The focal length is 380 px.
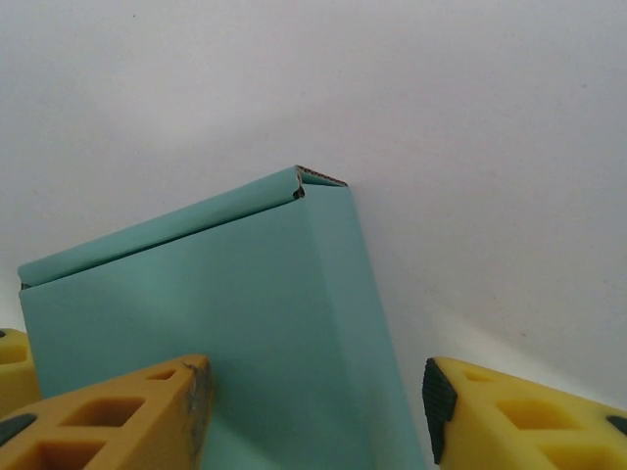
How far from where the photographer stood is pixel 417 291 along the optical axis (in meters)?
0.117

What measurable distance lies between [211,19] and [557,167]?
12.7 cm

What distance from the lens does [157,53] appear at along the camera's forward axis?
15.1cm

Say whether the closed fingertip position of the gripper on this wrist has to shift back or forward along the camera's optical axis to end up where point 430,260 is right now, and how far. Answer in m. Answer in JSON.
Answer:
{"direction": "forward", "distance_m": 0.021}

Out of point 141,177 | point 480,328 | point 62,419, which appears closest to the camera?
point 62,419

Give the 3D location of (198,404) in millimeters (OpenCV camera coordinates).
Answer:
(-27, 39, 86)

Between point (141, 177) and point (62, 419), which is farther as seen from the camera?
point (141, 177)

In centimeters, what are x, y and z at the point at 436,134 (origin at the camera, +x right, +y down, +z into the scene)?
(3.6, -3.0, 11.3)

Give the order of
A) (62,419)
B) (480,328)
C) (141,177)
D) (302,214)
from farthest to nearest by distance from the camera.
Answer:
1. (141,177)
2. (480,328)
3. (302,214)
4. (62,419)

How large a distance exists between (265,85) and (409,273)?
0.266 ft

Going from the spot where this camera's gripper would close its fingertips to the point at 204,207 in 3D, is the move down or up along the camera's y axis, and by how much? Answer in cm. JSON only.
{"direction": "up", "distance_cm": 4.3}

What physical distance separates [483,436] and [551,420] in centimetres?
1.6

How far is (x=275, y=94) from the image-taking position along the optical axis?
0.132 m

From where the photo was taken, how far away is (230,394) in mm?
95

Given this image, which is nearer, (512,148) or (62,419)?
(62,419)

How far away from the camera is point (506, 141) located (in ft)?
0.347

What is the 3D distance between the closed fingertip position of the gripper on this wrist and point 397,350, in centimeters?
3.6

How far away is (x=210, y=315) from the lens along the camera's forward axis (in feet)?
0.320

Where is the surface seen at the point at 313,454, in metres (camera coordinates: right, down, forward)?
(0.000, 0.052, 0.090)

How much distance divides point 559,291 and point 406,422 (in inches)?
2.24

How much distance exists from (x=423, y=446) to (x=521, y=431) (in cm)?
6.7

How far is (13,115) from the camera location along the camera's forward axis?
0.613ft

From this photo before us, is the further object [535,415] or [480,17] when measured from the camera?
[480,17]

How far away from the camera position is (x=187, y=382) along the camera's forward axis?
8.0 centimetres

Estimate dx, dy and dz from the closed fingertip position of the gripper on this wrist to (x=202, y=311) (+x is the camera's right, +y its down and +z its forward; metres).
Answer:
(-0.030, -0.016, 0.005)

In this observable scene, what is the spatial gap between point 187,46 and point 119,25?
1.52 inches

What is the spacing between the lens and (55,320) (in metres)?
0.119
